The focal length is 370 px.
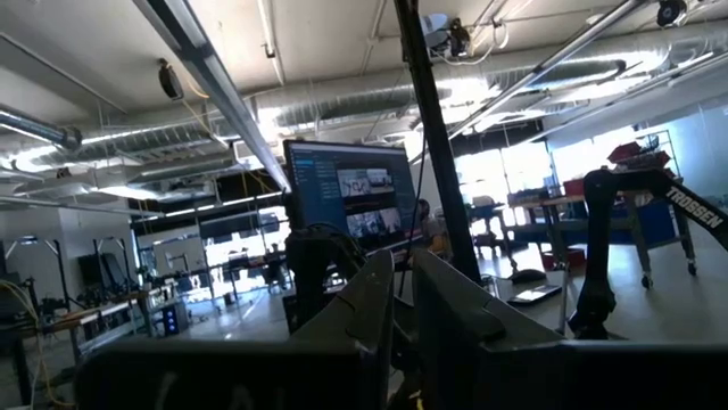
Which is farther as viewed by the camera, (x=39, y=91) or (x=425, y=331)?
(x=39, y=91)

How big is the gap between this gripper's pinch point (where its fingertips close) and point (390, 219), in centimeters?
131.7

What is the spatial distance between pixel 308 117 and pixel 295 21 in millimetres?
1255

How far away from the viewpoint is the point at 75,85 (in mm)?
3345

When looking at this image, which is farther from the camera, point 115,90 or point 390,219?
point 115,90

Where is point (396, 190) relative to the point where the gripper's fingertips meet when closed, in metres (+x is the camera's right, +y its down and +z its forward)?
(0.110, -0.092, 1.394)

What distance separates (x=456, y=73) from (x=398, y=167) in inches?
121.95

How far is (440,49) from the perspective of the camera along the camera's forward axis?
3.800 metres

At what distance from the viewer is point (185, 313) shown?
212.81 inches

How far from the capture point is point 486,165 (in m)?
5.503

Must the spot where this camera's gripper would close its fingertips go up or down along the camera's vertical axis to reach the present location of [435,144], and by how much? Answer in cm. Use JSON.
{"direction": "up", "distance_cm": 14.9}

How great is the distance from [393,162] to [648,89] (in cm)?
548.1

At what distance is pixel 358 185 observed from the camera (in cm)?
130.3

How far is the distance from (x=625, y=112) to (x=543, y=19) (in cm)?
244.2

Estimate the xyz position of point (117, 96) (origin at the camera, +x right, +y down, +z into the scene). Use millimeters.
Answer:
(-2491, -1124, 3637)

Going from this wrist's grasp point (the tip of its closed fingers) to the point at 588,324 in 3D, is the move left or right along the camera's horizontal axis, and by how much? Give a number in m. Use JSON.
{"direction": "right", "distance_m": 0.456}

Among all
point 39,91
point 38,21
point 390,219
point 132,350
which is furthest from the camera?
point 39,91

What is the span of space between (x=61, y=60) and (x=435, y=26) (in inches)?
128.54

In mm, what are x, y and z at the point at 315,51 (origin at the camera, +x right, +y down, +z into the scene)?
(-514, -1570, 3670)

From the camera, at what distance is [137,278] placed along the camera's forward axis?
5348mm

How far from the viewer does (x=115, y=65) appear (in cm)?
320.9

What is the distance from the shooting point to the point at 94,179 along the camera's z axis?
480.2cm

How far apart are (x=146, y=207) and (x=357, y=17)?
440.7 centimetres

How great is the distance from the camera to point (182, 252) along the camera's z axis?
551.0cm

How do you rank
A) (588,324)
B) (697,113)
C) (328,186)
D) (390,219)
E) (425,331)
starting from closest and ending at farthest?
(425,331)
(588,324)
(328,186)
(390,219)
(697,113)

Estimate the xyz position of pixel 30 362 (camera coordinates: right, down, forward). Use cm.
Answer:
(-320.9, 146.5, 347.0)

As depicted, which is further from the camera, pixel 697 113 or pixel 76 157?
pixel 697 113
